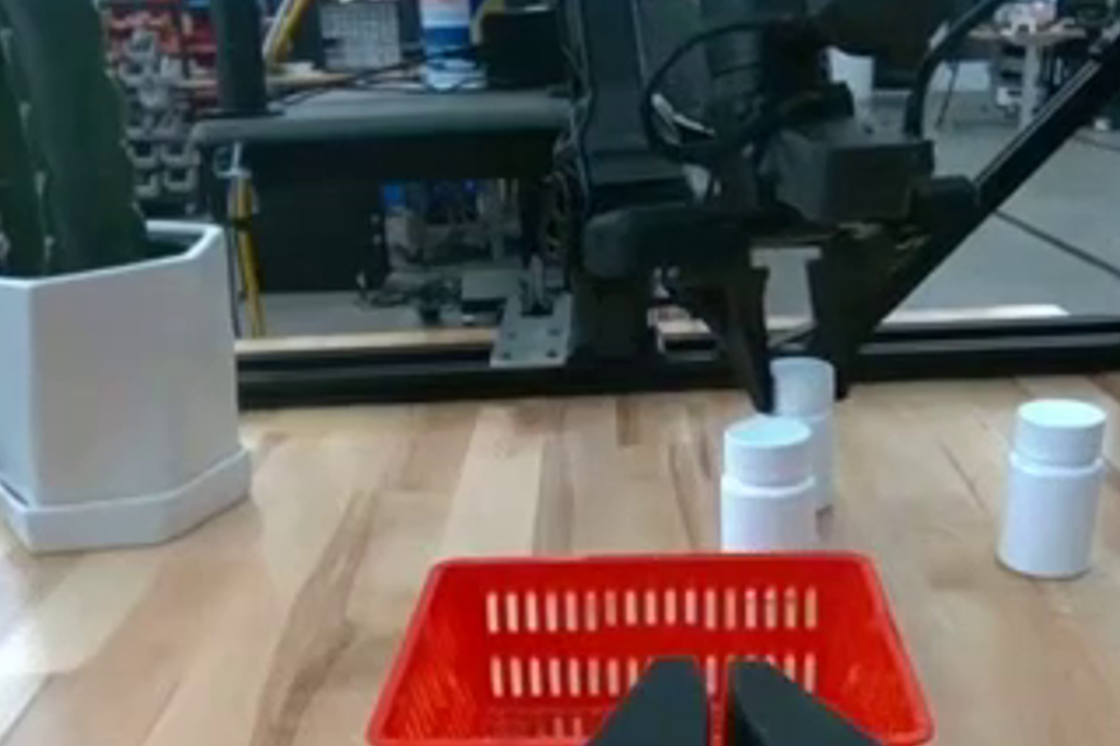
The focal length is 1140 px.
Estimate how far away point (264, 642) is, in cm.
48.0
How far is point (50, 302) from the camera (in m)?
0.504
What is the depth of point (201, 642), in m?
0.482
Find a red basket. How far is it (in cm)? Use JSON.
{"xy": [544, 628], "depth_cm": 40.2}
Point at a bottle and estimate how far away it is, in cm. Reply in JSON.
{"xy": [1058, 467], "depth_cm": 48.8}
